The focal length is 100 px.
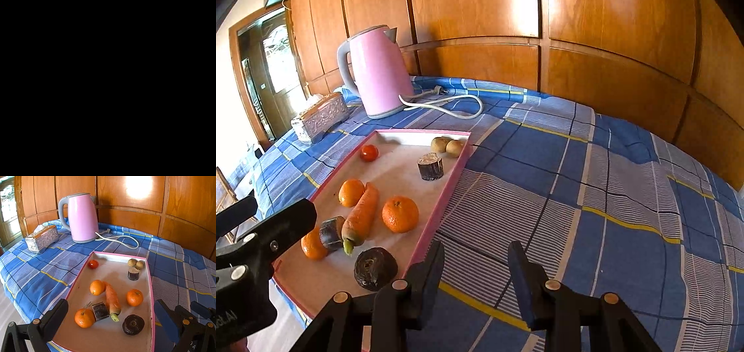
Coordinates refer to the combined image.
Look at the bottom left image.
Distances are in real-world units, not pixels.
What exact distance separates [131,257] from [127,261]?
0.02 metres

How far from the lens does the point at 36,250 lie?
1.388 feet

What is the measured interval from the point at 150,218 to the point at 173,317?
1.746 feet

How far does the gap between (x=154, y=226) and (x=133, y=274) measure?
1.200 feet

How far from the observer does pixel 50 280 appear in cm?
29.0

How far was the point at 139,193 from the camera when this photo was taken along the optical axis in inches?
16.72

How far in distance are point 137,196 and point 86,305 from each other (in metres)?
0.54

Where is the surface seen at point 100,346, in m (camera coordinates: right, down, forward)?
(-0.016, 0.153, 0.147)

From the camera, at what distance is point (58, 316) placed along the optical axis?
81mm

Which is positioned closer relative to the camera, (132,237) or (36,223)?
(132,237)

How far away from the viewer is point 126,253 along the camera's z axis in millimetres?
408

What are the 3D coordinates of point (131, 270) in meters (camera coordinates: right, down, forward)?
(0.067, 0.018, 0.288)

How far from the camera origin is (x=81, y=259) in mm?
374

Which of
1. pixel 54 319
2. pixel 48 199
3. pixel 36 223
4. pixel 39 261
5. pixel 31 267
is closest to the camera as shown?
pixel 54 319

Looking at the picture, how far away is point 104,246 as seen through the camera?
1.471 ft

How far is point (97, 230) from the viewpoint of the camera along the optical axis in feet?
1.65

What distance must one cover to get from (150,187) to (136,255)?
370 millimetres

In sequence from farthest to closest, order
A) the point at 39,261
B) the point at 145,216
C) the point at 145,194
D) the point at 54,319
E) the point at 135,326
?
1. the point at 145,216
2. the point at 145,194
3. the point at 39,261
4. the point at 135,326
5. the point at 54,319

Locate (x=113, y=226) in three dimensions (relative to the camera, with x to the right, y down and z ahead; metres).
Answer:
(0.035, -0.223, 0.573)

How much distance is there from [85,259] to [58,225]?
0.57 metres

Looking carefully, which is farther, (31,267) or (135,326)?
(31,267)

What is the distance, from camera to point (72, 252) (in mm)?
419

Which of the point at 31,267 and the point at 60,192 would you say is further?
the point at 60,192
